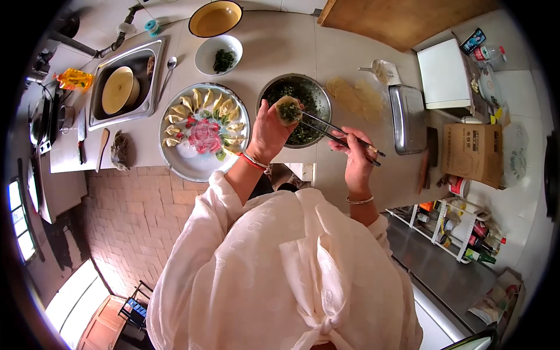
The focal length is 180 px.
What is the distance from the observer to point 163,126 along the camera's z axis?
1.582 feet

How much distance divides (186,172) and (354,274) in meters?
0.546

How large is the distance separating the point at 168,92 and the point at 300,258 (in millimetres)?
646

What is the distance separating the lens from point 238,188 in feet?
1.185

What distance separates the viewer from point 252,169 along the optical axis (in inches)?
14.36

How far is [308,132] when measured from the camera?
0.531 meters

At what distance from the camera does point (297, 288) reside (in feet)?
0.537

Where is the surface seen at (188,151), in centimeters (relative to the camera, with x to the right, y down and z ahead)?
(-31.8, -8.0, 52.4)

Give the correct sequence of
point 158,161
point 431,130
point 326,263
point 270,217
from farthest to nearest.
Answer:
point 431,130 > point 158,161 > point 270,217 > point 326,263

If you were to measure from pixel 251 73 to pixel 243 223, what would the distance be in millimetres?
478

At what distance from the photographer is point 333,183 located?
0.598m

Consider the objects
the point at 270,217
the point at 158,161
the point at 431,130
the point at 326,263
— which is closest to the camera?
the point at 326,263

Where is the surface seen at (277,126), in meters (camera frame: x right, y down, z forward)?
(-0.017, -0.111, 0.395)

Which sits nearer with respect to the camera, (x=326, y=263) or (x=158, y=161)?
(x=326, y=263)

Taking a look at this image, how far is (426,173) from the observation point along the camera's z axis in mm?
667

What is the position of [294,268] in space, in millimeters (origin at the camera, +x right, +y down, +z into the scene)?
(10, 105, 184)

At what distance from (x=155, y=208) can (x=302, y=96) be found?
1.499 meters

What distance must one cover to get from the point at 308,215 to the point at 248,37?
634 millimetres

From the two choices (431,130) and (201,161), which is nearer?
(201,161)

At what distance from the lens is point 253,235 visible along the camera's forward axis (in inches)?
8.72

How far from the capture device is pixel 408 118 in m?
0.565

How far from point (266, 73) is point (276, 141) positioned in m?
0.284
